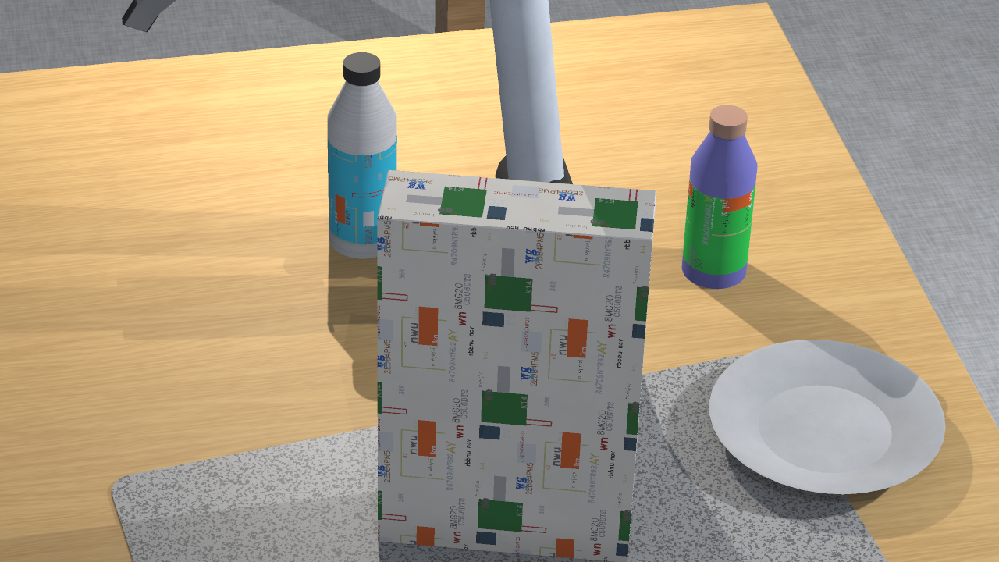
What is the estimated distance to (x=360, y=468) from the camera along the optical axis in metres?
2.03

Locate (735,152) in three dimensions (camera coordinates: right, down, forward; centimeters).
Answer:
(19.0, -10.3, 214.9)

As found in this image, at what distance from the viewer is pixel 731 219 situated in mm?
2178

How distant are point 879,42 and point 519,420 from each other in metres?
2.02

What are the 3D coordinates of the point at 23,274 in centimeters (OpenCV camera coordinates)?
(-39.5, -0.5, 221.2)

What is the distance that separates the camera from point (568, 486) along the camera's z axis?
1917 mm

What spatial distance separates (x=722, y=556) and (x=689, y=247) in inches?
13.28

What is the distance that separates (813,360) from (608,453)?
29.8 centimetres

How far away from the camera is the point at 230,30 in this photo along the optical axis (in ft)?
12.34

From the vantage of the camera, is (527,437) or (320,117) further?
(320,117)

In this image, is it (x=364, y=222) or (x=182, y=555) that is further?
(x=364, y=222)

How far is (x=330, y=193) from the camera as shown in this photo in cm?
222.0

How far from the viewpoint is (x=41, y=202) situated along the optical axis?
2.29m

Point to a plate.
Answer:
[827, 417]

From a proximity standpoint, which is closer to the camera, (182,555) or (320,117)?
(182,555)

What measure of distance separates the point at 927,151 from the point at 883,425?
154.5cm

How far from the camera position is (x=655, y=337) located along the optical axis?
7.114 feet

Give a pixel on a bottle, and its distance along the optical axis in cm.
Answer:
(359, 156), 217.6 cm

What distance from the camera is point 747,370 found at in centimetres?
211.2
